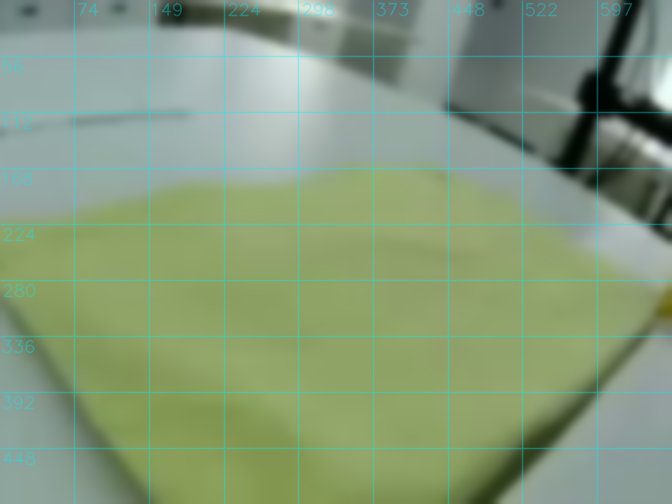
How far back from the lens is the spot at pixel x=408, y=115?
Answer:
67.1 cm.
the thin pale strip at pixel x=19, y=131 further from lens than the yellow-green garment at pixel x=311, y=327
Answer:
Yes.
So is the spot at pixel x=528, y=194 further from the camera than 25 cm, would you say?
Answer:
Yes.
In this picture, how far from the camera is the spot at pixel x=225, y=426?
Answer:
14.5 cm.
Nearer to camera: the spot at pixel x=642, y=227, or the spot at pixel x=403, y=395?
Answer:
The spot at pixel x=403, y=395.
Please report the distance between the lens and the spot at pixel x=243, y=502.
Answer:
12.5 cm.
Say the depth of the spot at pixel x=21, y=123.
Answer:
36.5 cm.
